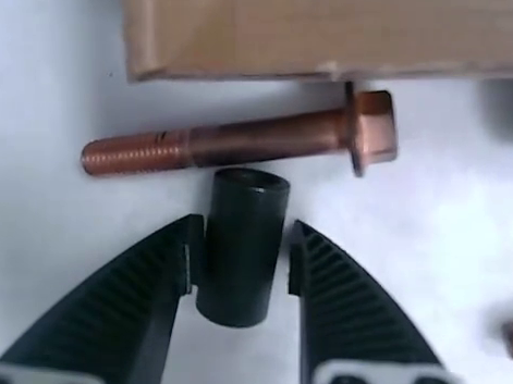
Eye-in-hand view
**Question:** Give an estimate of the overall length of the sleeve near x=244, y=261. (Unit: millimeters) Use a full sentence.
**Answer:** End to end, the sleeve near x=244, y=261 spans about 39 millimeters.

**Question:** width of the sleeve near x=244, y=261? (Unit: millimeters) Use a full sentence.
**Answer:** Side to side, the width of the sleeve near x=244, y=261 is about 18 millimeters.

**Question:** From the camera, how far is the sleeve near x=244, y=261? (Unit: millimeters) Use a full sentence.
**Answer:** From the lens, the sleeve near x=244, y=261 is about 114 millimeters away.

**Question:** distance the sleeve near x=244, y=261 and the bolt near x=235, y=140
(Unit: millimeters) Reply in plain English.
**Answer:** Straight-line distance, the sleeve near x=244, y=261 to the bolt near x=235, y=140: 28 millimeters.

